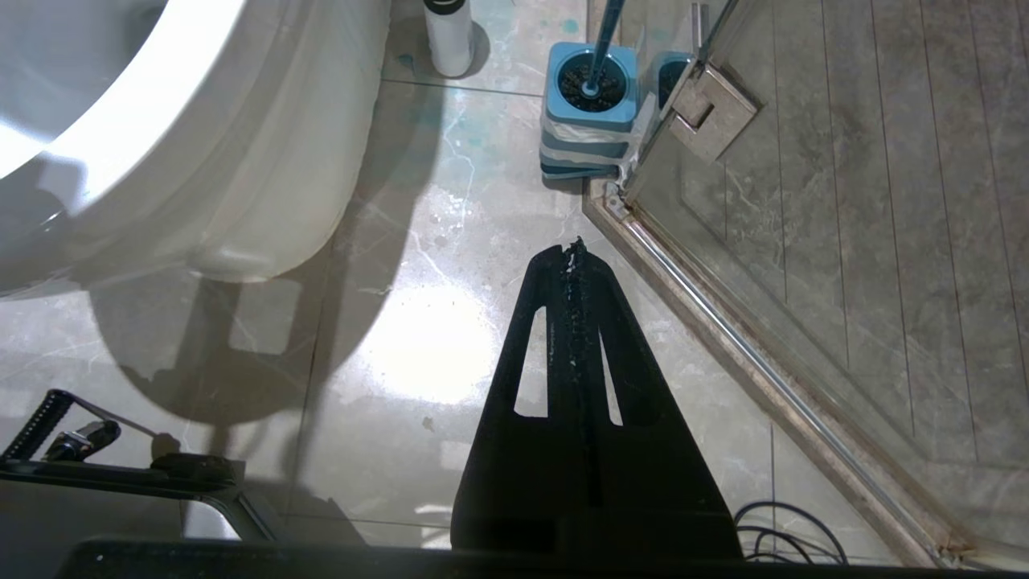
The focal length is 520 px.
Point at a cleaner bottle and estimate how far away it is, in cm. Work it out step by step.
Pixel: (455, 63)
Edges: (428, 39), (472, 34)
Size in the image = √((472 - 428)² + (39 - 34)²) = 44 px
True size ≈ 6.0 cm
Distance = focal length × true size / size in the image = 520 × 6.0 / 44 = 70.9 cm
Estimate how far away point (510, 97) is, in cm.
77.2
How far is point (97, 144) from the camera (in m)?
0.281
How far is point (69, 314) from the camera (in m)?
0.652
